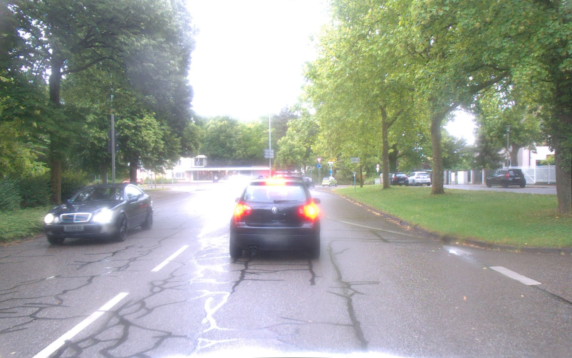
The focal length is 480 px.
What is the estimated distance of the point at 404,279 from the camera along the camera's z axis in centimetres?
737

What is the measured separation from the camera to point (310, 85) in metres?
33.0

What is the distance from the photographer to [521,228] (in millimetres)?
12102

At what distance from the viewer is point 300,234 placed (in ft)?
28.1

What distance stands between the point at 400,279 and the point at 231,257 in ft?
10.9

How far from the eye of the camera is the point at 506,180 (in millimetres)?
38788

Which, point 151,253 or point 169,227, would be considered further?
point 169,227

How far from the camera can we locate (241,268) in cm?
817

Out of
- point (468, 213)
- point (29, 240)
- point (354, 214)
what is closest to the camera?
point (29, 240)

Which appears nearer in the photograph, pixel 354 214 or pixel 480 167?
pixel 354 214

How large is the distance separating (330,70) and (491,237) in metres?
14.1

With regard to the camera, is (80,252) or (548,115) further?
(548,115)

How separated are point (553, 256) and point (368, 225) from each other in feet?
23.4

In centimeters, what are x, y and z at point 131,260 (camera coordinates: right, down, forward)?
(-294, 148, 888)

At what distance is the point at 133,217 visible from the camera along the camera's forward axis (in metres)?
12.6

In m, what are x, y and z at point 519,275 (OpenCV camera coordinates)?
(3.69, 1.52, 7.75)

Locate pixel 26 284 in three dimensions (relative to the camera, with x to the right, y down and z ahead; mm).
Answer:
(-3881, 1516, 7052)

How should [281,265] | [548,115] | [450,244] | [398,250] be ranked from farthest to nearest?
[548,115], [450,244], [398,250], [281,265]

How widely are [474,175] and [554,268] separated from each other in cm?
5027

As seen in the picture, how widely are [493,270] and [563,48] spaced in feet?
15.6

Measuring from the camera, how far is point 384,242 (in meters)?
11.7

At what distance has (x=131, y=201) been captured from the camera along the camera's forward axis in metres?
12.8

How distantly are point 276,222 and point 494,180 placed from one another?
36434 millimetres
